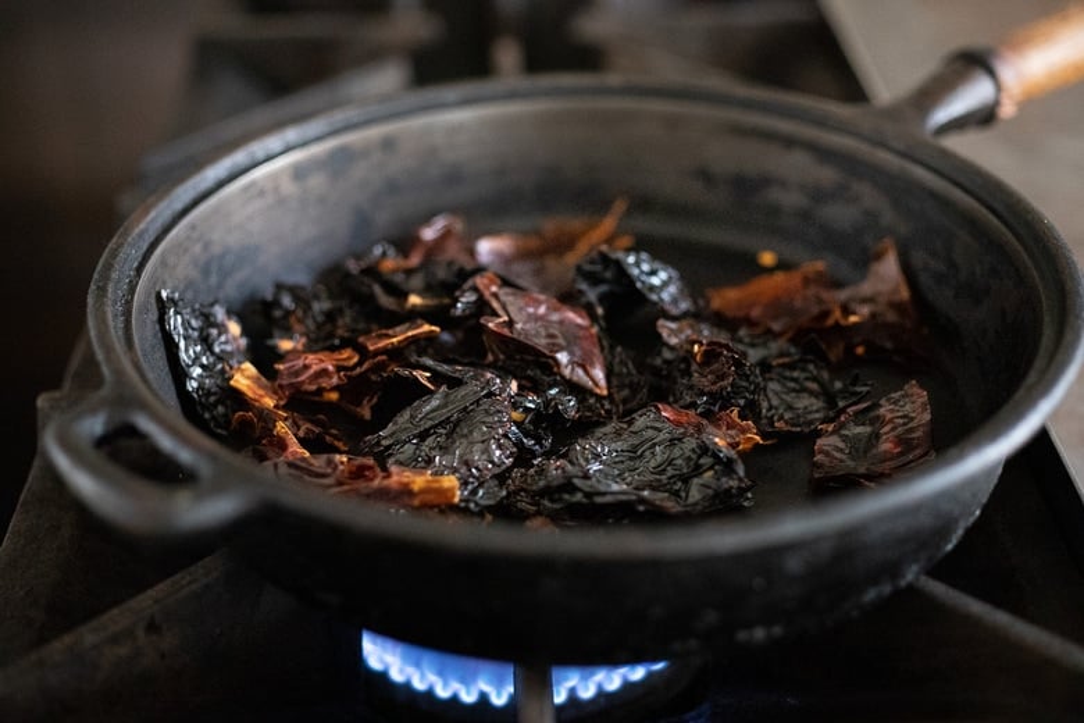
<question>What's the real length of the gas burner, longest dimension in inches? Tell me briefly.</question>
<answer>3.6 in.</answer>
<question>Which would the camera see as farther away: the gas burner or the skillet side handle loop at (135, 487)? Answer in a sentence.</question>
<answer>The gas burner is the more distant one.</answer>
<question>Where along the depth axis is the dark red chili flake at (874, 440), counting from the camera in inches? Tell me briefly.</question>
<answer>Roughly 18.9 in.</answer>
